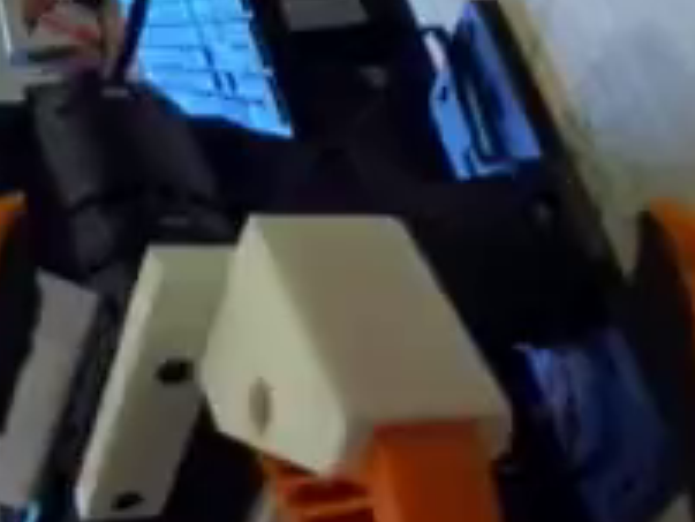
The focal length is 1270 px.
Can you see whether the surface at (288, 288) or the surface at (5, 164) is farther from the camera?
=> The surface at (5, 164).
Is it the case that the surface at (171, 444) lies farther from the camera than the surface at (492, 285)?
=> Nope.
How far from the surface at (288, 288) is the surface at (644, 157) in centimetres?
=> 21.7cm.
Depth reading at the surface at (316, 471) in centimetres?
=> 23.1cm.
